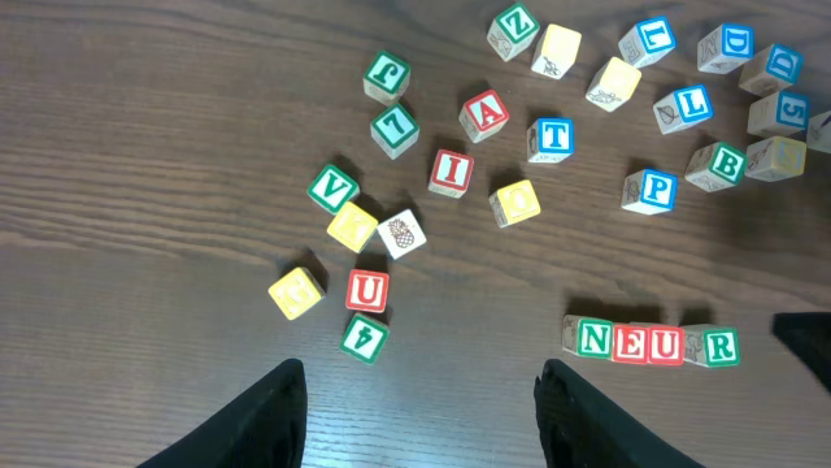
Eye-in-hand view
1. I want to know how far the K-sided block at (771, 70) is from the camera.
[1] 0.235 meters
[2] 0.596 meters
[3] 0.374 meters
3
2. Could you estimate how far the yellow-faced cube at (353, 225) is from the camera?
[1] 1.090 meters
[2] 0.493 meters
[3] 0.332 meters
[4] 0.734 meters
3
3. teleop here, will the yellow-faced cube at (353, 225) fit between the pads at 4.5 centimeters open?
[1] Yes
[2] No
1
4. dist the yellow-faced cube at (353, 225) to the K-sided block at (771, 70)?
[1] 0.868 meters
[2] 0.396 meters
2
